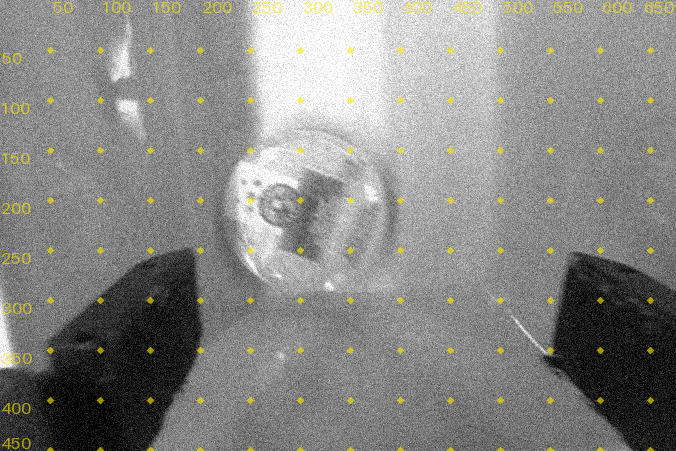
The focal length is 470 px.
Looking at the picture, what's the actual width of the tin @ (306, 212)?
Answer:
7.2 cm
